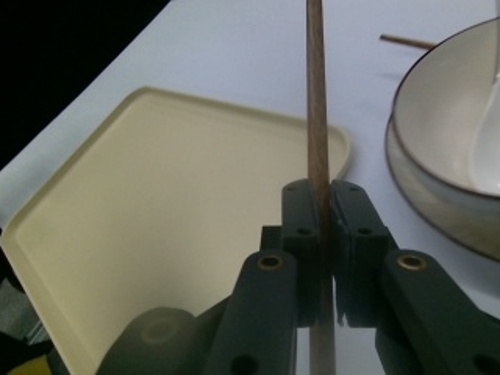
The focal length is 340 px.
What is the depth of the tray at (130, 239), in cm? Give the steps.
True size ≈ 27.0 cm
Opposite edges: (48, 332), (257, 110)
Apparent size = √((257 - 48)² + (332 - 110)²) = 305 px
Depth = focal length · true size / apparent size = 340 · 27.0 / 305 = 30.1 cm
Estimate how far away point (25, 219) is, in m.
0.436
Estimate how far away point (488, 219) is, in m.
0.153
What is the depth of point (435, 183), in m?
0.153
